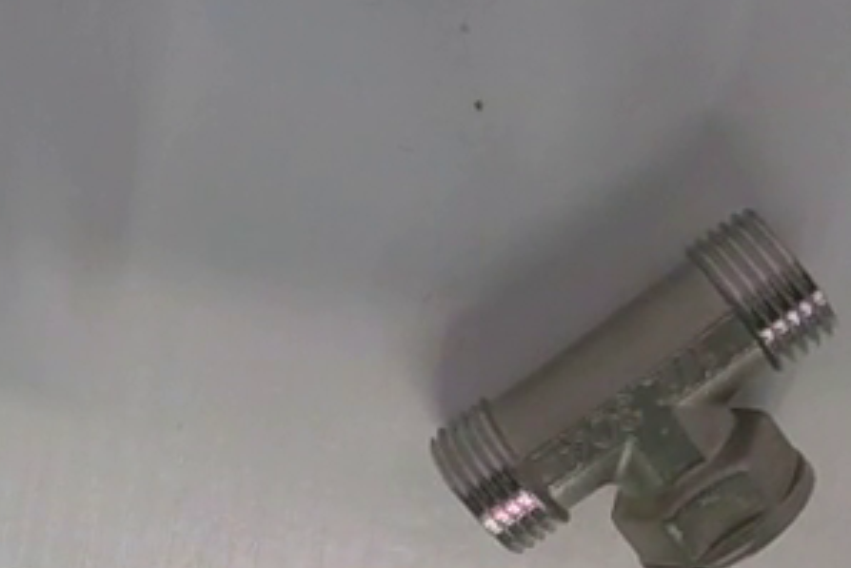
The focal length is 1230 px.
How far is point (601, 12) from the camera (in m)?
0.153
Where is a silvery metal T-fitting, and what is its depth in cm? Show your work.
Pixel: (621, 421)
Edge pixels: (516, 549), (833, 319)
Apparent size = √((833 - 516)² + (549 - 319)²) = 392 px
Actual size ≈ 5.2 cm
Distance from the camera = focal length · actual size / apparent size = 1230 · 5.2 / 392 = 16.3 cm
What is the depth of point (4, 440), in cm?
17.3
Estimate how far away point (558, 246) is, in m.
0.164
